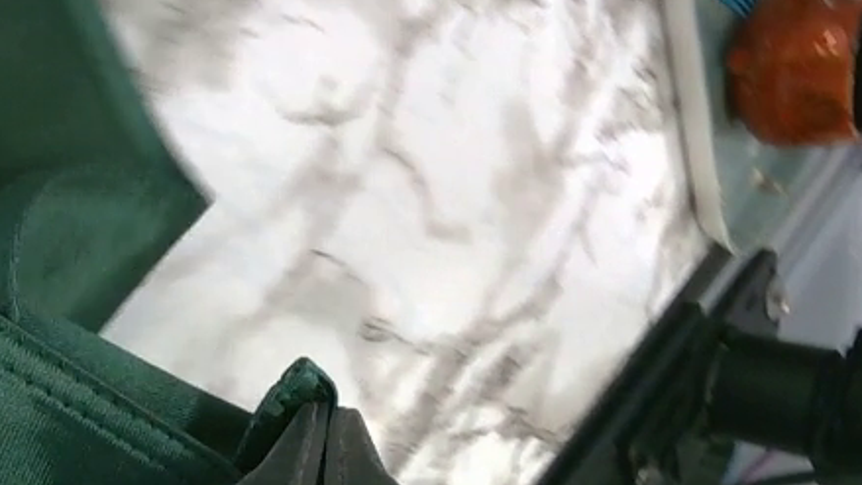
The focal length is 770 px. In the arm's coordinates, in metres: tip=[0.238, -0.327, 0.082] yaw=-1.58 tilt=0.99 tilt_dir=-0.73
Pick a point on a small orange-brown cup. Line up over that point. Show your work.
Small orange-brown cup: at (809, 53)
Spot straight below the gripper: (153, 367)
Error right in the image ≈ 0.308 m
Error up in the image ≈ 0.103 m
Image right, in the arm's axes = (cos(yaw), sin(yaw)) = (cos(-1.58), sin(-1.58)) = (-0.009, -1.000)
Image up, in the arm's axes = (-sin(yaw), cos(yaw)) = (1.000, -0.009)
Move = error right × image right + error up × image up = 0.308 × (-0.009, -1.000) + 0.103 × (1.000, -0.009) = (0.100, -0.309) m
Goal = tip + move = (0.238, -0.327) + (0.100, -0.309) = (0.338, -0.636) m
Distance to move = √(0.100² + (-0.309)²) = 0.325 m
Lined up before moving (within 0.02 m)? 0.325 ≥ 0.02, so no
